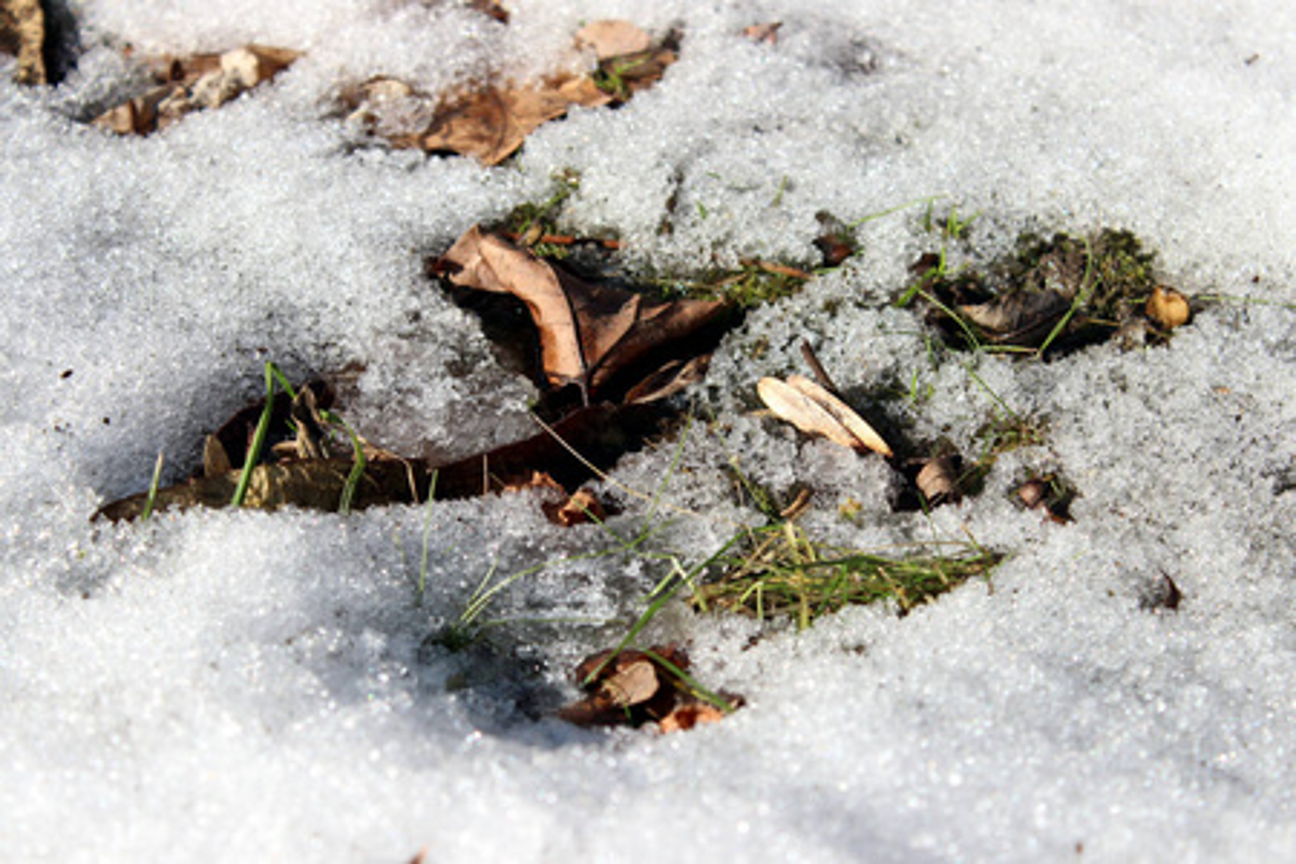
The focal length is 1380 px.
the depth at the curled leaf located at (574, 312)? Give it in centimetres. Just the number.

42.1

